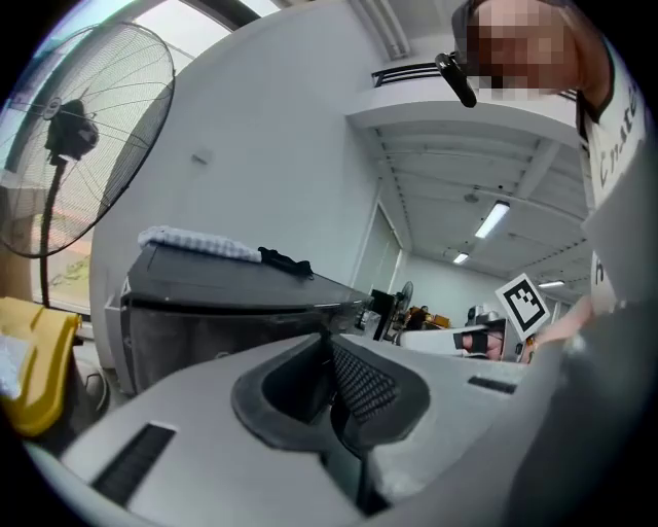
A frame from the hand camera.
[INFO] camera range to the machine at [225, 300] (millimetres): 134
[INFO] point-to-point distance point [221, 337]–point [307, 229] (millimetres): 1194
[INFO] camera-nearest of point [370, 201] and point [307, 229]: point [307, 229]
